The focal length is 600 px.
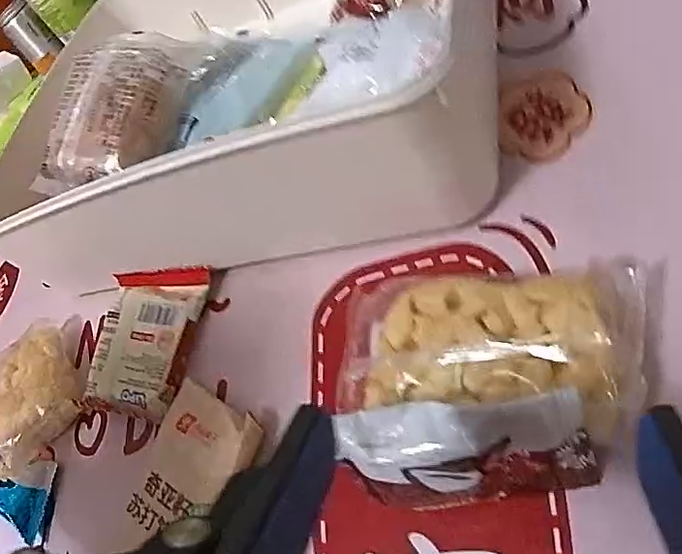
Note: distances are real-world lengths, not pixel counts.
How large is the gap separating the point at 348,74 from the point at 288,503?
199 mm

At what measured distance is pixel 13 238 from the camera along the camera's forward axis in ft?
0.979

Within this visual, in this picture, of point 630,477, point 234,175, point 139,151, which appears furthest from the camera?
point 139,151

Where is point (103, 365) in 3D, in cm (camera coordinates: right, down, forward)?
(-12.9, 4.6, 29.7)

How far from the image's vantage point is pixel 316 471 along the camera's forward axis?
0.109 m

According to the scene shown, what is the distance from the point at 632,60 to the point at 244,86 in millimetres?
225

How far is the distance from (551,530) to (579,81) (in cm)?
20.6

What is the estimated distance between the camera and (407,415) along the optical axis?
0.173 meters

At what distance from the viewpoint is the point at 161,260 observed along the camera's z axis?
0.303 metres

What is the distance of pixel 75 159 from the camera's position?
12.88 inches

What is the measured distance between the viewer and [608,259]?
20.9cm

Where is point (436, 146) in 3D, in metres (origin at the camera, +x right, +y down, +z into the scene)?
(0.032, -0.045, 0.200)

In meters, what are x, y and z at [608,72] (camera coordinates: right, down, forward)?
(0.127, -0.101, 0.254)

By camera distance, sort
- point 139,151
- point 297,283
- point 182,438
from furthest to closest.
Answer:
point 139,151
point 297,283
point 182,438

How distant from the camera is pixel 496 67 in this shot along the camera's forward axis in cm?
28.0

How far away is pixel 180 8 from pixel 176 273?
9.92 inches

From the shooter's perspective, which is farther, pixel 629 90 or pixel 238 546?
pixel 629 90

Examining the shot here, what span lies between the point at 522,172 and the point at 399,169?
70 millimetres

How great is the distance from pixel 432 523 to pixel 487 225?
124mm

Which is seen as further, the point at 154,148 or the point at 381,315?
the point at 154,148

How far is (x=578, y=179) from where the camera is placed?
0.765 feet

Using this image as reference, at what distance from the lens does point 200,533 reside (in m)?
0.082

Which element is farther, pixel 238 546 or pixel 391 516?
pixel 391 516
